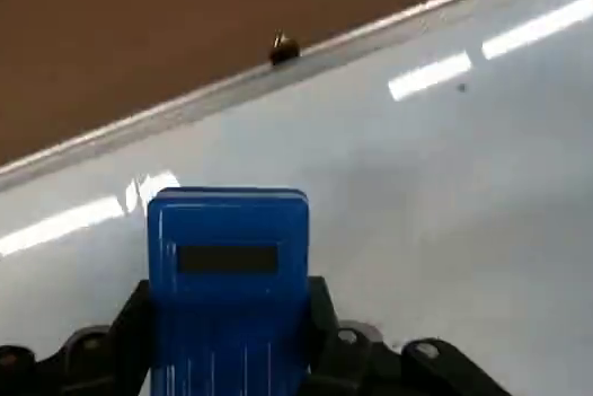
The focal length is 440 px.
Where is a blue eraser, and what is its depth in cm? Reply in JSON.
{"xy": [227, 252], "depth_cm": 13.1}
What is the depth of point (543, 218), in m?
0.21
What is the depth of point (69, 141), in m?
0.26
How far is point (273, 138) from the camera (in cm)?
23.9
